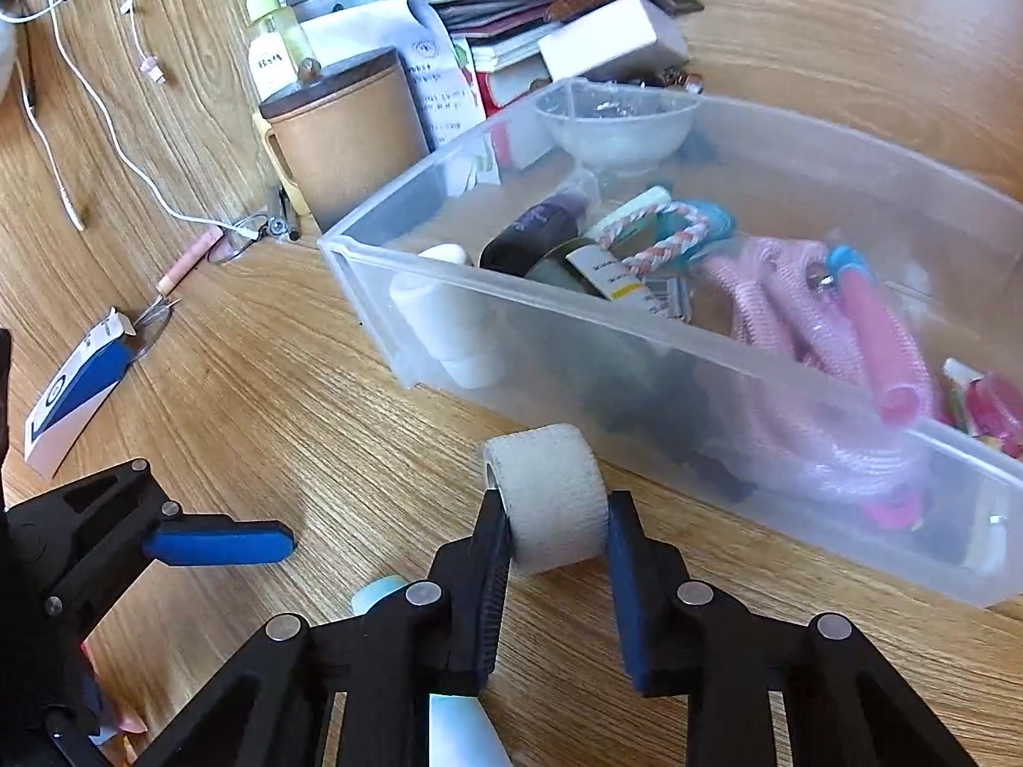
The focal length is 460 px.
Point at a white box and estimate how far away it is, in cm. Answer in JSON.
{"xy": [626, 37], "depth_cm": 19.9}
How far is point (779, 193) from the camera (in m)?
0.19
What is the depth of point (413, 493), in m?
0.16
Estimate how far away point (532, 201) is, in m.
0.22
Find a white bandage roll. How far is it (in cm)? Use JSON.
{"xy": [547, 475], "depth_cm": 11.5}
